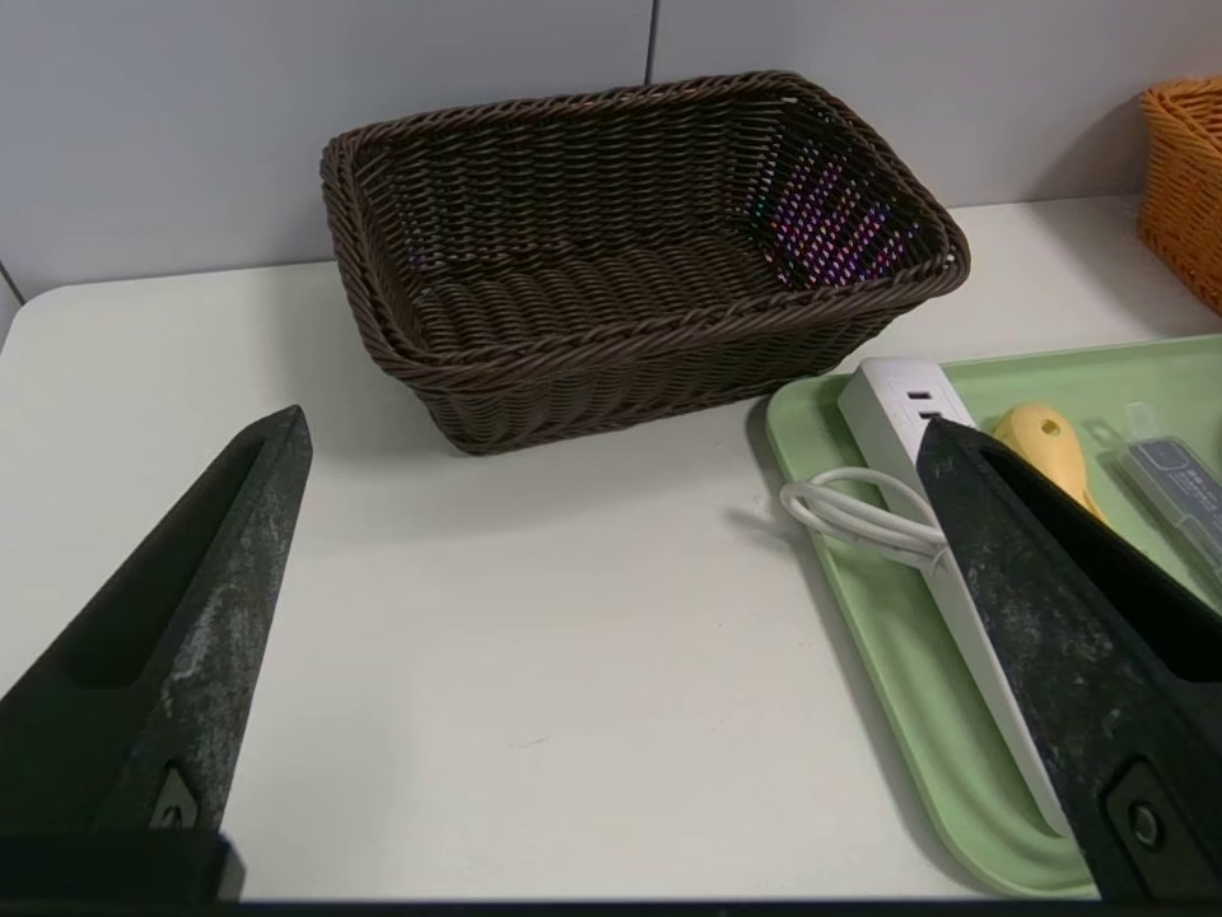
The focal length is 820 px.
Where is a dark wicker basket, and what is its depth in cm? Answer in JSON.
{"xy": [632, 252], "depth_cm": 52.8}
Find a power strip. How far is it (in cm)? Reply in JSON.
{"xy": [898, 396], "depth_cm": 41.5}
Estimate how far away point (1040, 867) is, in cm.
30.8
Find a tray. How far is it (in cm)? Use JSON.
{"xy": [1214, 377], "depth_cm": 47.5}
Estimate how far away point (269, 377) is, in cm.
47.2
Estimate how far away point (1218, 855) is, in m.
0.07
